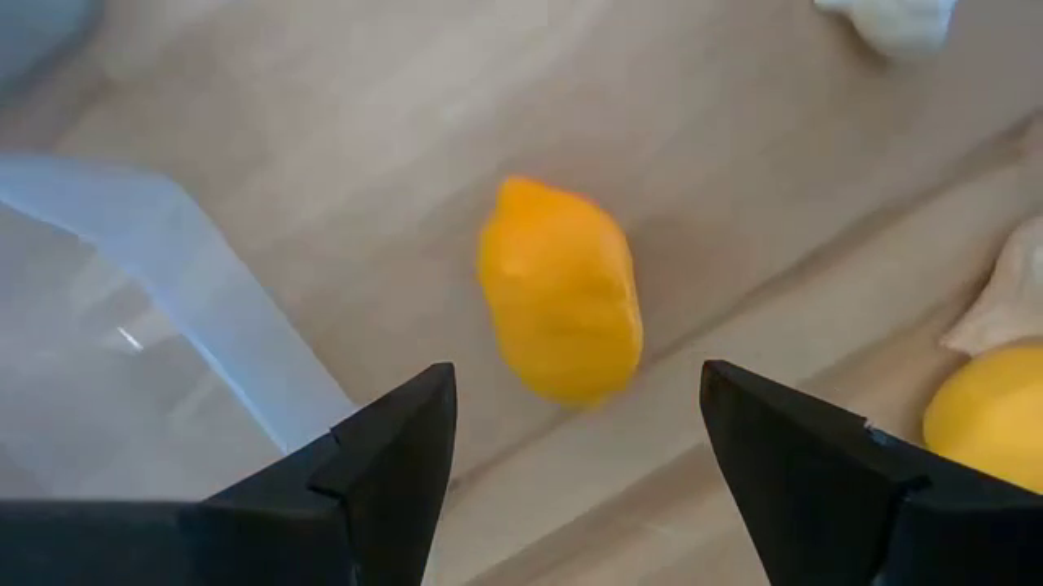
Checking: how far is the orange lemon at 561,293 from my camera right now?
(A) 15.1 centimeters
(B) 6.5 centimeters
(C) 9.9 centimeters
(A) 15.1 centimeters
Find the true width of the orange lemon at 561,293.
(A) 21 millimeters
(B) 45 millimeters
(B) 45 millimeters
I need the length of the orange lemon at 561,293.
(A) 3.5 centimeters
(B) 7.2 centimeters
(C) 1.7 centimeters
(B) 7.2 centimeters
